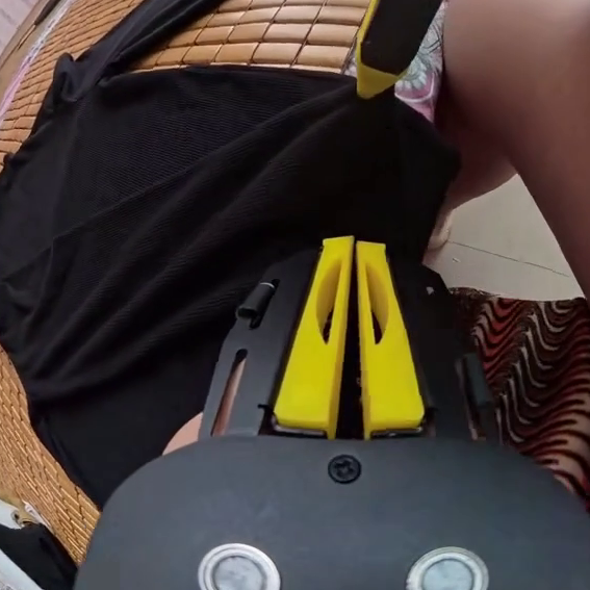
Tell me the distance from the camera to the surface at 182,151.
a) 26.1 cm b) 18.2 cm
b
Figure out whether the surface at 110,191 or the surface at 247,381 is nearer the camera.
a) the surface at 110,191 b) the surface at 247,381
b
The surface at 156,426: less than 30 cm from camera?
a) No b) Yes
b
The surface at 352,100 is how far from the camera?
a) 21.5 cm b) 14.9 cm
b
